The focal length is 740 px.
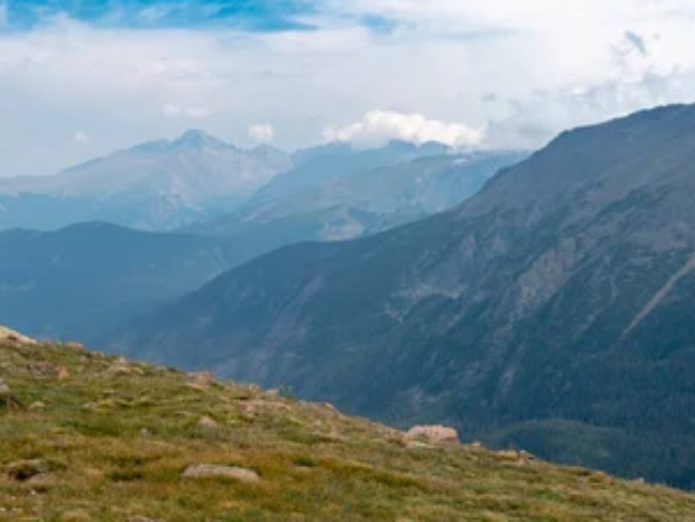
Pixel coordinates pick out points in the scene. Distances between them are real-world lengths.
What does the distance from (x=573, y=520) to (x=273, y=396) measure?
72.5 feet

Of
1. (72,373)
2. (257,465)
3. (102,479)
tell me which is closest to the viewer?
(102,479)

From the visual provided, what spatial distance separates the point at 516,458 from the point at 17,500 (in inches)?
1042

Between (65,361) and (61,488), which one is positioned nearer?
(61,488)

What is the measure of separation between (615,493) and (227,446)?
16.9 metres

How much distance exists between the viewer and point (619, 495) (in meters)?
32.7

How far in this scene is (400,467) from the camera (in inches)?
1157

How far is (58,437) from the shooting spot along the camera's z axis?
24.3 m

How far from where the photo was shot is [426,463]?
1250 inches

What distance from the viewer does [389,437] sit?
36945 millimetres

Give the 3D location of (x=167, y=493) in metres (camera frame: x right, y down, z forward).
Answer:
(-5.16, 6.70, 20.47)

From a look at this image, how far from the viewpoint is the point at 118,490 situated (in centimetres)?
2006

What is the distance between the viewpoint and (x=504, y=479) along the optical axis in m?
31.7

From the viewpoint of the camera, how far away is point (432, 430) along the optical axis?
4178cm

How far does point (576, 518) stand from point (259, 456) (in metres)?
10.6

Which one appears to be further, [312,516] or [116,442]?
[116,442]

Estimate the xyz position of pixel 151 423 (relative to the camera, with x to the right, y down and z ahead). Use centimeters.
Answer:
(-794, 664, 2894)

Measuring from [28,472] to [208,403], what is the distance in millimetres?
15871

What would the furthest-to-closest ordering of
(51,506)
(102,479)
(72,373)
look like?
1. (72,373)
2. (102,479)
3. (51,506)

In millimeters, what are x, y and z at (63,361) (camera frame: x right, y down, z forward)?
(-17565, 6263, 43572)

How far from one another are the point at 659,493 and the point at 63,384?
28.4 metres

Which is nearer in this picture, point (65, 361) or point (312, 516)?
point (312, 516)

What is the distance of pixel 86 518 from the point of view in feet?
55.0
